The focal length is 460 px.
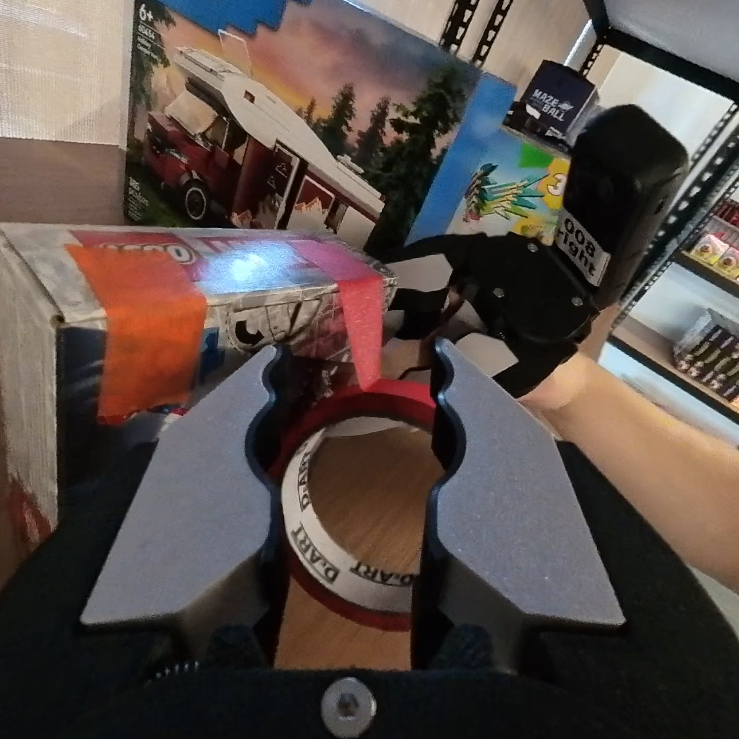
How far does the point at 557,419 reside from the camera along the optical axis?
1.084ft

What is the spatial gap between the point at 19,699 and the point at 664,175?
227 mm

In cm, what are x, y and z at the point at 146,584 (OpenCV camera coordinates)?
(-3.3, 3.2, 6.5)

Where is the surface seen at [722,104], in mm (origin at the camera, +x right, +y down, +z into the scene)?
(1925, -1440, 2627)

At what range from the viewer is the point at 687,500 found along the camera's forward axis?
343mm

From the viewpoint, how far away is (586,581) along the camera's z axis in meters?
0.07

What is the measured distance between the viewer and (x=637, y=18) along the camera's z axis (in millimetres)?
1636

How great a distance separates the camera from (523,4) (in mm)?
1187

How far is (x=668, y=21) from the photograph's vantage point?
1.52 metres

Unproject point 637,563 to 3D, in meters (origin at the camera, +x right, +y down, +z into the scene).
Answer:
(0.040, 0.029, 0.069)

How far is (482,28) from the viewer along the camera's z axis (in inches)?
43.06

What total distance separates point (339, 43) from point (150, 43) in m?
0.16

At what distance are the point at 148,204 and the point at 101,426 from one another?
0.35 metres

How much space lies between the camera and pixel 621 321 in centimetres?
288.3

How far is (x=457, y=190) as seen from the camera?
0.33 metres
